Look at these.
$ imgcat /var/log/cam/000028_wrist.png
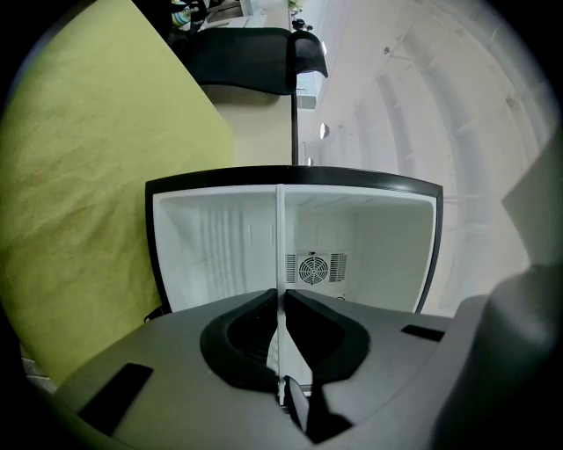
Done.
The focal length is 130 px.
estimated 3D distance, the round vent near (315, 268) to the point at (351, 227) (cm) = 15
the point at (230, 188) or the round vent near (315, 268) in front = point at (230, 188)
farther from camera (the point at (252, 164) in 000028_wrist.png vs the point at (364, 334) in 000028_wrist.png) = point at (252, 164) in 000028_wrist.png
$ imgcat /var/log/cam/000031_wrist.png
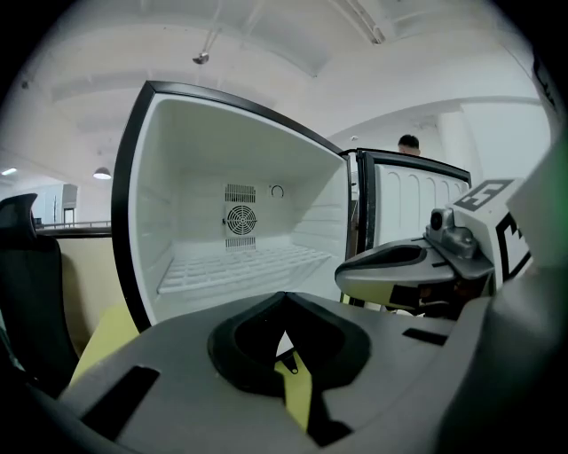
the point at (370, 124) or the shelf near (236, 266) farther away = point at (370, 124)
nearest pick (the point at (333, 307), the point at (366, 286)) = point at (333, 307)
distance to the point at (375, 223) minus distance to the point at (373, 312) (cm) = 20
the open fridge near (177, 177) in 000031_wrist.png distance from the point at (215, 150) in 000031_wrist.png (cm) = 12
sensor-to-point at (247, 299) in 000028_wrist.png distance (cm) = 8
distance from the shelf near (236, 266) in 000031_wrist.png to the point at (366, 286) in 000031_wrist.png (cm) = 22
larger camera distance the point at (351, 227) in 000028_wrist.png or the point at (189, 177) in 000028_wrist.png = point at (351, 227) in 000028_wrist.png
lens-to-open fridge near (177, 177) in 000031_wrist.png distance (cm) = 25
